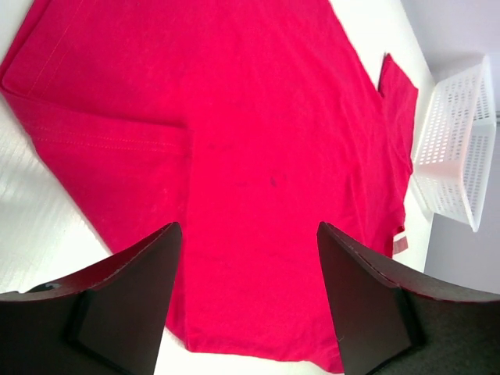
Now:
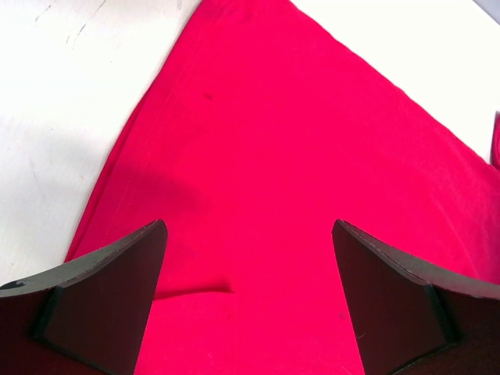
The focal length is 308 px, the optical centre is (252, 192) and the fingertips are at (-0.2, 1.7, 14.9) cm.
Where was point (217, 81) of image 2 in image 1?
out of view
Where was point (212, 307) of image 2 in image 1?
[169, 141]
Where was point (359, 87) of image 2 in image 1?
out of view
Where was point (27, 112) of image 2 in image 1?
out of view
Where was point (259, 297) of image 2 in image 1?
[211, 143]
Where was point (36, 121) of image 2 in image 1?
out of view
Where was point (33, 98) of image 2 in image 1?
out of view
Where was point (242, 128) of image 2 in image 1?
out of view
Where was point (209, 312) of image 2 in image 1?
[167, 146]
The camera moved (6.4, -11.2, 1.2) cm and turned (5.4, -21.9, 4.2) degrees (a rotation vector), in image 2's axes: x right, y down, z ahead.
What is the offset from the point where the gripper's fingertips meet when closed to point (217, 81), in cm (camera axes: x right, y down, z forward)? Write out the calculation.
Match in image 1: out of view, so can't triangulate
Estimated depth ≈ 27.3 cm
Right of the camera = (x - centre x) · depth / focal length = (217 - 252) · 27.3 / 308 = -3.1 cm
Down from the camera = (y - centre y) · depth / focal length = (81 - 192) · 27.3 / 308 = -9.8 cm
From the fingertips = (right, down, depth) - fingertips = (-3.1, -9.8, 27.3) - (-0.2, 1.7, 14.9) = (-2.9, -11.5, 12.4) cm
Between the fingers? no
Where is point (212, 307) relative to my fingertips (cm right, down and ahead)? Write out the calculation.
Match in image 1: (169, 141)
Lens distortion: small
Corrected for the turn = (169, 141) rotated by (-5.4, 21.9, -4.2) degrees = (287, 174)
Parallax in y = 174 - 307 = -133 px
Pixels from centre = 174 - 192 = -18 px
Depth = (focal length · move down - pixels from centre · move ahead) / parallax = (308 · (-11.2) - (-18) · 1.2) / (-133) = (-3449.6 - (-21.6)) / (-133) = -3428 / (-133) = 25.8 cm
Right of the camera = (x - centre x) · depth / focal length = (212 - 252) · 25.8 / 308 = -3.4 cm
Down from the camera = (y - centre y) · depth / focal length = (307 - 192) · 25.8 / 308 = 9.6 cm
From the fingertips = (right, down, depth) - fingertips = (-3.4, 9.6, 25.8) - (-0.2, 1.7, 14.9) = (-3.2, 7.9, 10.9) cm
Between the fingers? no
